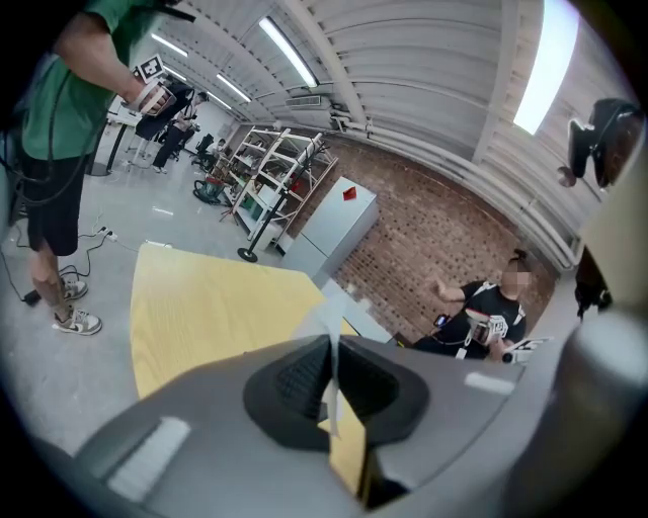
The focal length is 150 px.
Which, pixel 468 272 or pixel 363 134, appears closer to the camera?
pixel 468 272

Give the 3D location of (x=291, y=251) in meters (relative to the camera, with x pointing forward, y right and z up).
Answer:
(1.876, -0.458, 0.101)

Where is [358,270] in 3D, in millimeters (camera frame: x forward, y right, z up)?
(2098, 434, -156)

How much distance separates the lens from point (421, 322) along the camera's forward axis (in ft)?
5.363

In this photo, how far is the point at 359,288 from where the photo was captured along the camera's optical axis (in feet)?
6.751

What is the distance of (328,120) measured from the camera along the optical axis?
2312 mm

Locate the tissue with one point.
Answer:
(330, 313)

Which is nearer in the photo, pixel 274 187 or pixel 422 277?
pixel 422 277

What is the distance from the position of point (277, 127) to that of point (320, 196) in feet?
7.149

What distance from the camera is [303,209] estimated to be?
8.786 ft

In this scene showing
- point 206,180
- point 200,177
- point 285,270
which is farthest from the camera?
point 200,177

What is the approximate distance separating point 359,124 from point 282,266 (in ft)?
7.946

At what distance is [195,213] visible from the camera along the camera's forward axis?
1807 millimetres

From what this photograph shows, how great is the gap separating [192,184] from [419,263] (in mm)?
4510

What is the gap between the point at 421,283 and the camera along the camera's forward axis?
5.593ft

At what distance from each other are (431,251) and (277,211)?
238.3cm

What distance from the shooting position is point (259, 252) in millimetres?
2207

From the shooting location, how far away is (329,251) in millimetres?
1662
